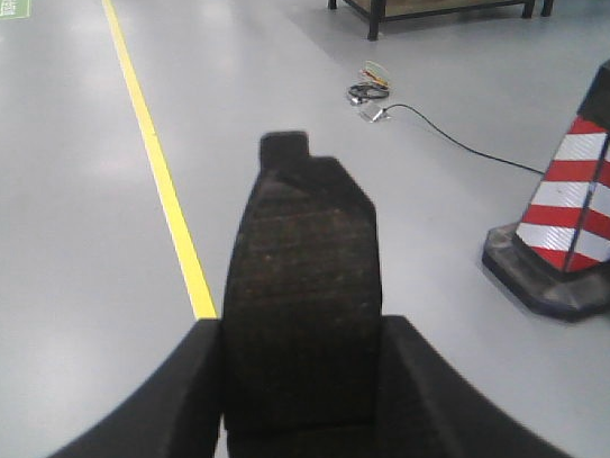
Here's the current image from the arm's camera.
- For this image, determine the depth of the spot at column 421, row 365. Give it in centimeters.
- Around 9.9 cm.
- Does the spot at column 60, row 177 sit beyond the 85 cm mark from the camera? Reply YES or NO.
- YES.
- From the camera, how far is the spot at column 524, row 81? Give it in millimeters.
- Around 2710 mm.
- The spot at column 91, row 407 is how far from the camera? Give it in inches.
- Around 50.7 in.
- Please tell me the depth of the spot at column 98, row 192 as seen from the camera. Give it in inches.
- Around 77.2 in.
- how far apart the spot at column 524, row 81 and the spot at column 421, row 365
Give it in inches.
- Around 114.6 in.
